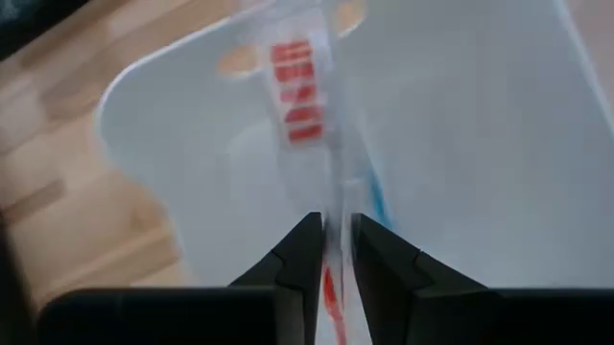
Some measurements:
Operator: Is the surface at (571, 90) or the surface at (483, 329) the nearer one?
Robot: surface at (483, 329)
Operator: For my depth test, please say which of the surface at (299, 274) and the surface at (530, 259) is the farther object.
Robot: surface at (530, 259)
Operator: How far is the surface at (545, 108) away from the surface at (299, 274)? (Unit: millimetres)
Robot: 145
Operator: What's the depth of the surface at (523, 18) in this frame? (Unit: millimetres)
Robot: 144
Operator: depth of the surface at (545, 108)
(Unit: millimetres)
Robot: 142
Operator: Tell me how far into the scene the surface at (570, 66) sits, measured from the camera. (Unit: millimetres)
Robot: 141
